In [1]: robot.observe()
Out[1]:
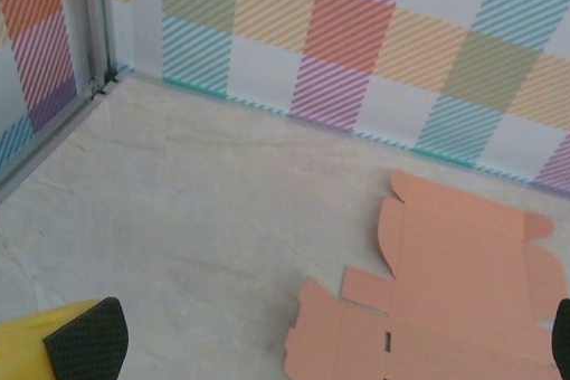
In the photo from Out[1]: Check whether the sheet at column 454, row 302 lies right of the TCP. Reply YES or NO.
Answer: YES
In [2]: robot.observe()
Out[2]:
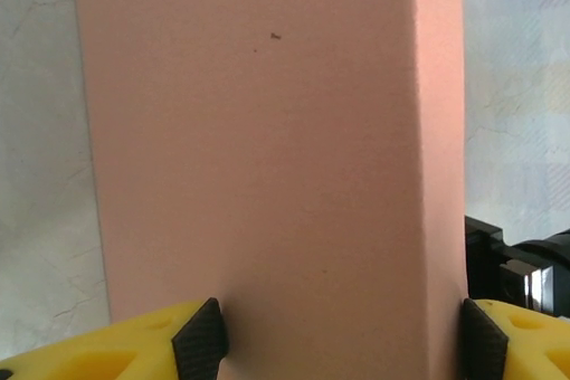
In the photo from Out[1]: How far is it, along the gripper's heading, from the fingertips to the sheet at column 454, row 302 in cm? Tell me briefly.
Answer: Around 24.5 centimeters forward.
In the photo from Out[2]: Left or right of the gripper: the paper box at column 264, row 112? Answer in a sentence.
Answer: For the paper box at column 264, row 112, it's left.
